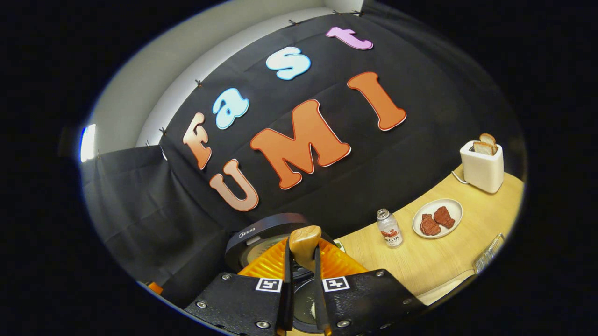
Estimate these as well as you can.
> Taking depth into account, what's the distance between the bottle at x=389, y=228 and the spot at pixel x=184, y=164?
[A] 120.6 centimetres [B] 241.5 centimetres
[A] 120.6 centimetres
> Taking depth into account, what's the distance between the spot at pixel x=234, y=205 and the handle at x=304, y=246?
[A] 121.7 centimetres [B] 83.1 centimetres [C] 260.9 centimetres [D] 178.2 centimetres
[B] 83.1 centimetres
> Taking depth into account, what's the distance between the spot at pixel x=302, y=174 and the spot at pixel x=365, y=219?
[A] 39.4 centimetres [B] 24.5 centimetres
[A] 39.4 centimetres
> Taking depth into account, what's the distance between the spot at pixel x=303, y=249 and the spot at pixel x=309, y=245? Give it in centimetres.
0.7 centimetres.
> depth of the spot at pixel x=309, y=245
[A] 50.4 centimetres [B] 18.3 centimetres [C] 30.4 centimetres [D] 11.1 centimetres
[D] 11.1 centimetres
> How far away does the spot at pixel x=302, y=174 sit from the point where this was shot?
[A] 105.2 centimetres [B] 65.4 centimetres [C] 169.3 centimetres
[B] 65.4 centimetres
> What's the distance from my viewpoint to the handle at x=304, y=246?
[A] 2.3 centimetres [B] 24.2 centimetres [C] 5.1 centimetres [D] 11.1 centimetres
[D] 11.1 centimetres
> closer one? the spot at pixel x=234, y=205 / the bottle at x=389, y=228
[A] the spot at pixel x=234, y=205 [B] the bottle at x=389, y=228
[B] the bottle at x=389, y=228
